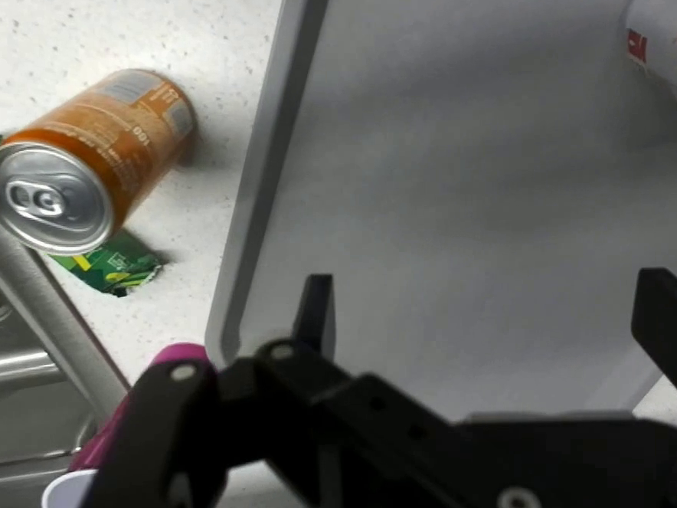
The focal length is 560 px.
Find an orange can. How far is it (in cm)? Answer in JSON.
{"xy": [107, 149], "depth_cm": 23.4}
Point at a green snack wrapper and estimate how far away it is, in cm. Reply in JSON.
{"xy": [118, 264], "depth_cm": 34.2}
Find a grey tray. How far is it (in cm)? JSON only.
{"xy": [450, 184], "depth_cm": 33.6}
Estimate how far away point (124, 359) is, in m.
0.42
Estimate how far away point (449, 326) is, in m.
0.39
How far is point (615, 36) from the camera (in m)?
0.29
